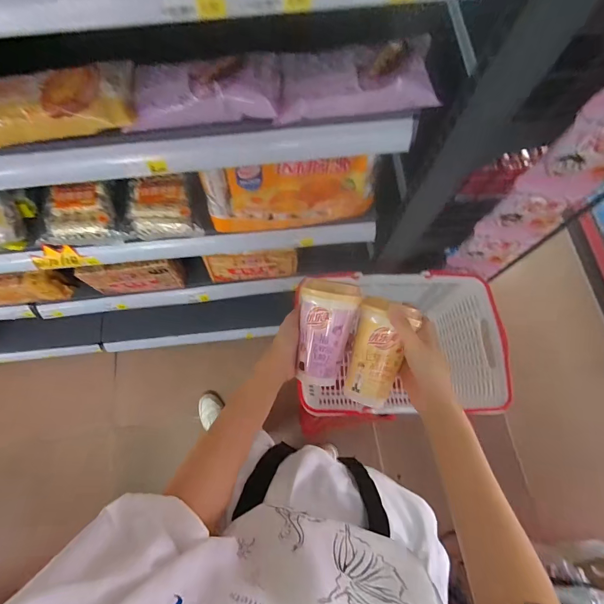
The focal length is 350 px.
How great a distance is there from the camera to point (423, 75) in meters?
0.458

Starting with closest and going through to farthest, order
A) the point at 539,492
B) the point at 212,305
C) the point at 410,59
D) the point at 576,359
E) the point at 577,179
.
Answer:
1. the point at 410,59
2. the point at 577,179
3. the point at 212,305
4. the point at 576,359
5. the point at 539,492

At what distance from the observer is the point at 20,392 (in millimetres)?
1322

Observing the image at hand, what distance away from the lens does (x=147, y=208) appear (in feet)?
2.201

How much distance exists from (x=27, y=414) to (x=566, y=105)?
1831 mm

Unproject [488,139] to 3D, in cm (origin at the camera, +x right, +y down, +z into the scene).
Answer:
(25.6, -22.4, 51.5)

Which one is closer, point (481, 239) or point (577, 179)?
point (577, 179)

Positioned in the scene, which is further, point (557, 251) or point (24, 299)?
point (557, 251)

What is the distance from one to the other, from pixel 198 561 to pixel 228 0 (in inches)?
19.15

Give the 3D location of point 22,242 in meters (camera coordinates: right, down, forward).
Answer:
(-0.541, -0.116, 0.649)

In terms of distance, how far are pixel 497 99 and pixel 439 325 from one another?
1.964 feet

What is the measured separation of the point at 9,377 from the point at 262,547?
1453mm

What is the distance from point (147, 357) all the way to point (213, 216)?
0.935 metres

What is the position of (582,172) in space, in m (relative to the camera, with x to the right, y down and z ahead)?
(0.396, -0.184, 0.537)

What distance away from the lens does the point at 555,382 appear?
177.1 centimetres

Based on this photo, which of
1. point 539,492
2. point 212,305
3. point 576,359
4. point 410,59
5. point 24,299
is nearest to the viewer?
point 410,59

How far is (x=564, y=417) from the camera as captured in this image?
1.776 meters

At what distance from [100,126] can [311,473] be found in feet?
1.750

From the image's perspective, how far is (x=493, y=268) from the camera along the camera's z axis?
834 millimetres

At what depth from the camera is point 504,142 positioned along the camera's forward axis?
0.523 m

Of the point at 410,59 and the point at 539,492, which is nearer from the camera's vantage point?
the point at 410,59

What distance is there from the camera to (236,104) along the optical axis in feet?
1.476

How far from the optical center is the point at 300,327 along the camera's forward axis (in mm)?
484
